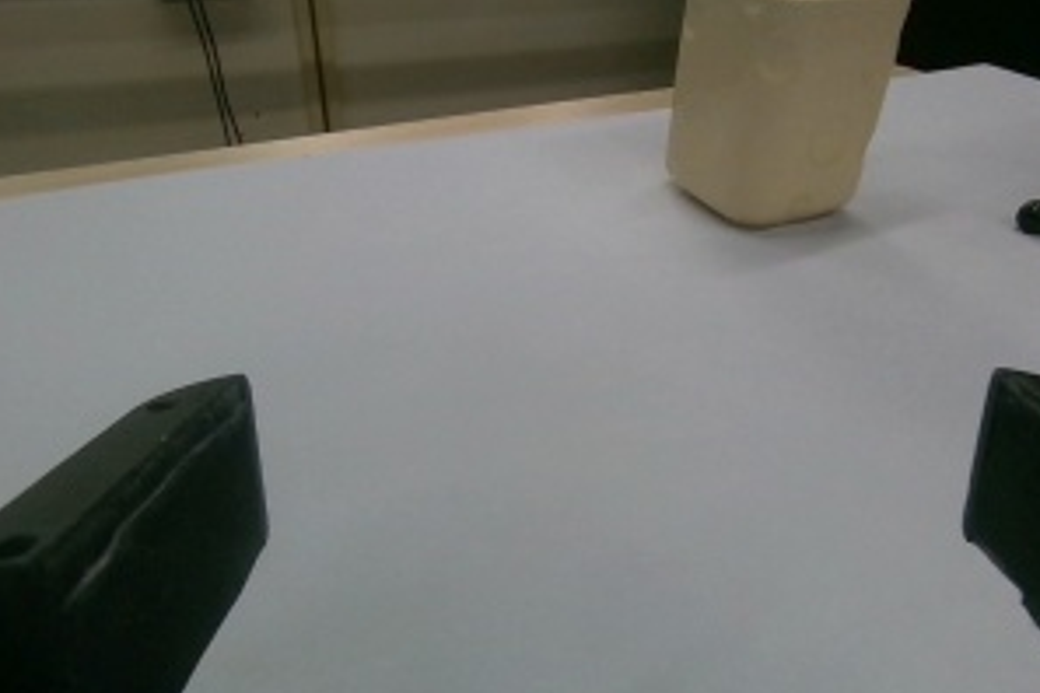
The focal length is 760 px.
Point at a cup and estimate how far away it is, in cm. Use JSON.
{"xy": [786, 92], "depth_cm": 33.2}
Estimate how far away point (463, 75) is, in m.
1.63
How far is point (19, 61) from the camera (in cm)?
120.4
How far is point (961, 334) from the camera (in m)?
0.31
